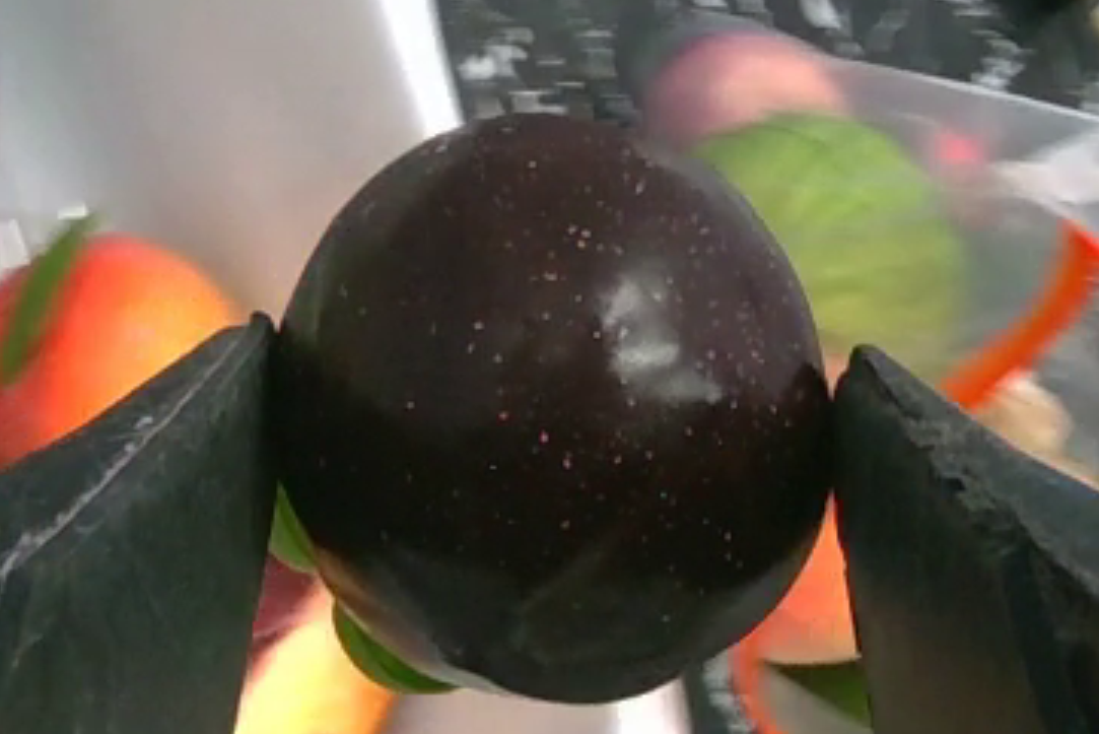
[request] Please tell me the depth of the dark purple round toy fruit at (552,403) as seen from the camera.
[reply] 119mm
[request] Would a ruler show the dark purple round toy fruit at (552,403) as wider than 20mm?
[reply] yes
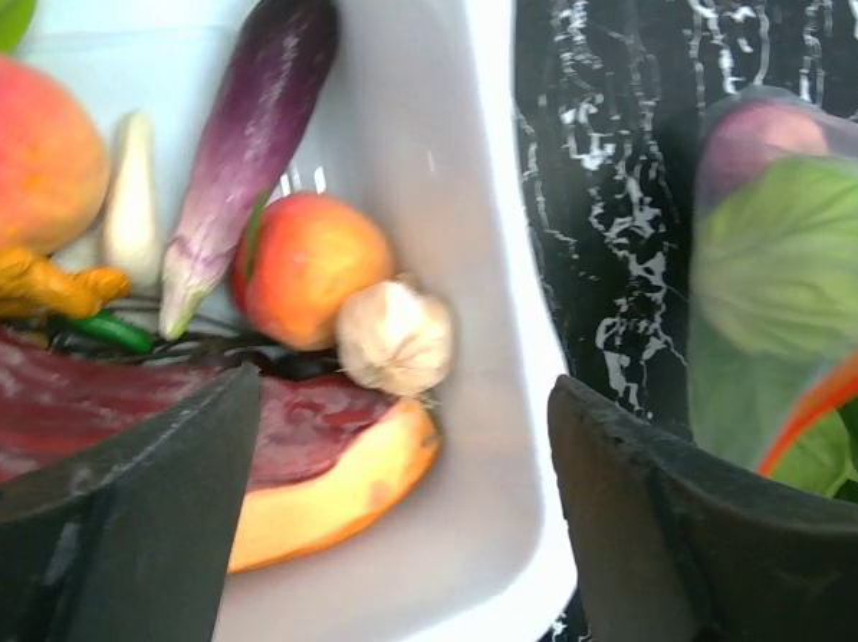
[request] Please tell me the depth of the white bin at (486,170) as seen from the camera.
[reply] 198mm
[request] Would a ruler show the pale bulb at (391,338) as wider than 110mm?
[reply] no
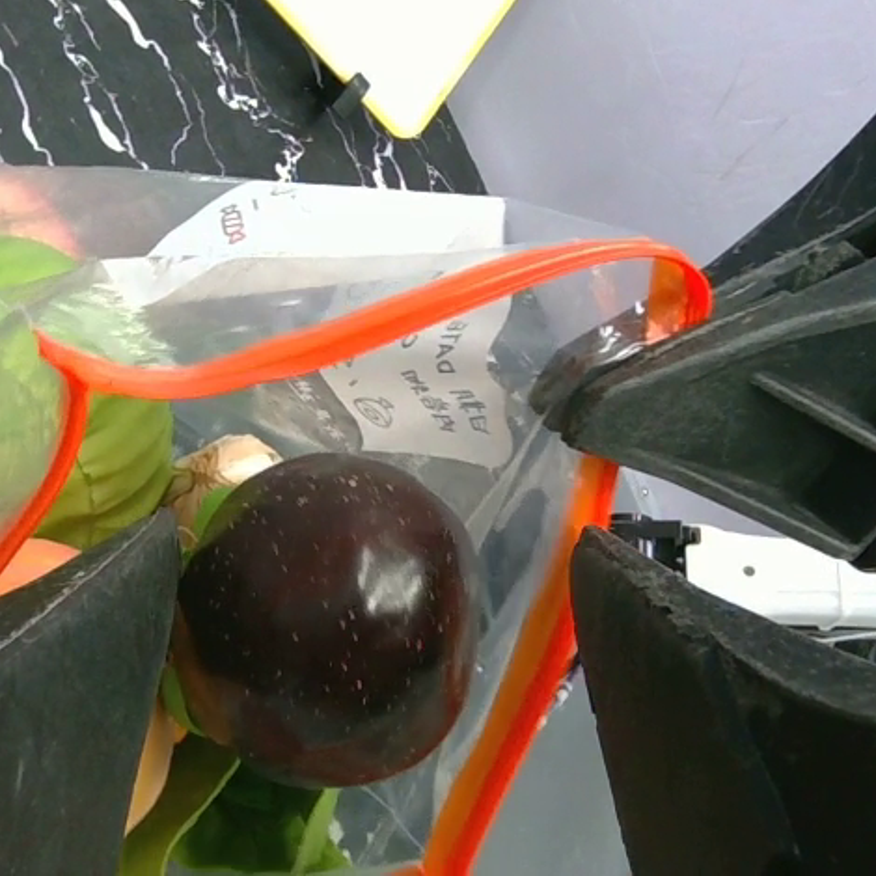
[request] Please tell me the depth of the dark purple eggplant at (332,617) as seen from the camera.
[reply] 132mm
[request] Would a ruler show the dark purple eggplant at (332,617) as wider than 29mm?
[reply] yes
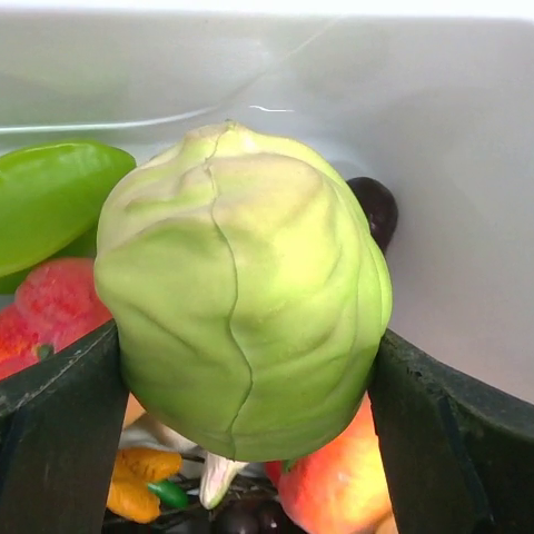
[request] Please tell me the depth of the green starfruit at (9,211) as seen from the camera.
[reply] 189mm
[request] Would a ruler show the pale green toy cabbage at (243,289) as wider than 55mm?
[reply] yes
